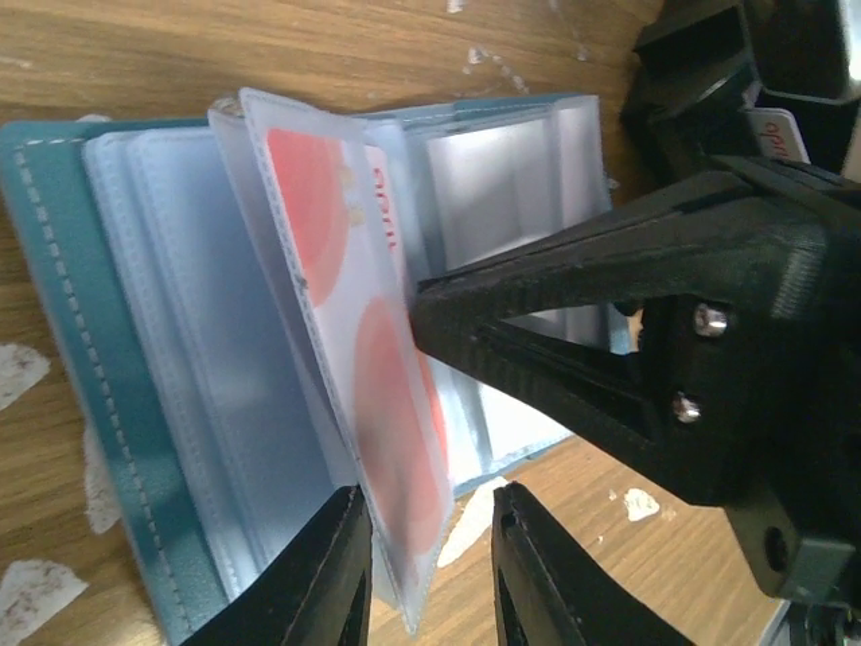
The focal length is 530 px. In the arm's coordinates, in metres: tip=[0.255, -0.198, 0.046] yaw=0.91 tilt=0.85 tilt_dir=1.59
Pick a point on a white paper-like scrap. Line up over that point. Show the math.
White paper-like scrap: at (36, 588)
Where the gripper would land: (392, 504)
Error right in the picture ≈ -0.055 m
Error up in the picture ≈ -0.009 m
Picture right, in the arm's axes = (cos(yaw), sin(yaw)) = (cos(0.91), sin(0.91)) = (0.614, 0.790)
Picture up, in the arm's axes = (-sin(yaw), cos(yaw)) = (-0.790, 0.614)
Move = error right · picture right + error up · picture up = -0.055 · (0.614, 0.790) + (-0.009) · (-0.790, 0.614) = (-0.027, -0.049) m
New position = tip + move = (0.255, -0.198) + (-0.027, -0.049) = (0.228, -0.247) m
Distance to move = √((-0.027)² + (-0.049)²) = 0.056 m
Lined up already (within 0.02 m)? 0.056 ≥ 0.02, so no
